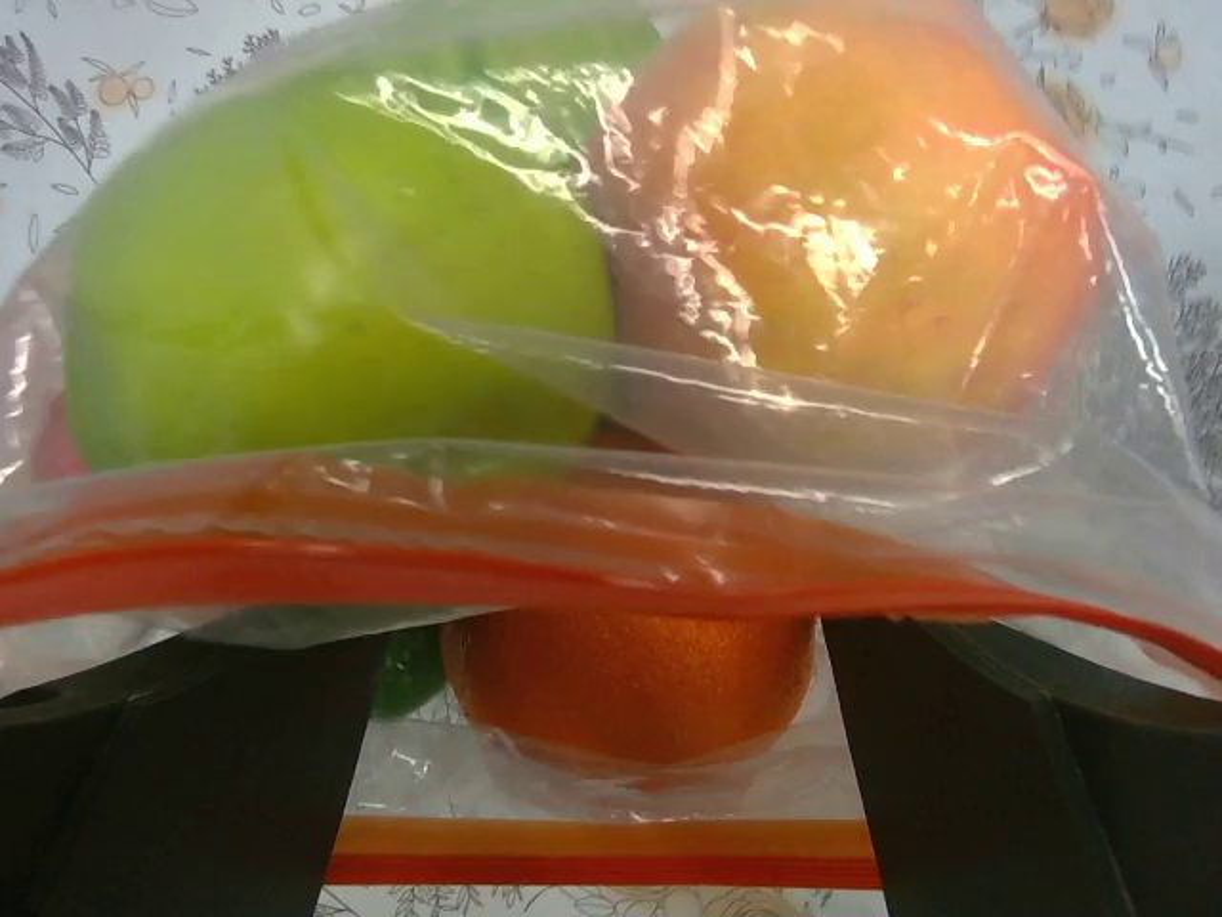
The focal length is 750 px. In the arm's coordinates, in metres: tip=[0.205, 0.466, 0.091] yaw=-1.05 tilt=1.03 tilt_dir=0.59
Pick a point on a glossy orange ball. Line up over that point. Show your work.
Glossy orange ball: pixel (631, 684)
Where the gripper would land: (635, 570)
Gap right in the image ≈ 0.006 m
Gap up in the image ≈ -0.021 m
Image right, in the arm's axes = (cos(yaw), sin(yaw)) = (cos(-1.05), sin(-1.05)) = (0.498, -0.867)
Image up, in the arm's axes = (-sin(yaw), cos(yaw)) = (0.867, 0.498)
Move = gap right × image right + gap up × image up = 0.006 × (0.498, -0.867) + (-0.021) × (0.867, 0.498) = (-0.015, -0.016) m
Goal = tip + move = (0.205, 0.466) + (-0.015, -0.016) = (0.190, 0.450) m
Length of the move = √((-0.015)² + (-0.016)²) = 0.022 m
Lined up already (within 0.02 m)? 0.022 ≥ 0.02, so no
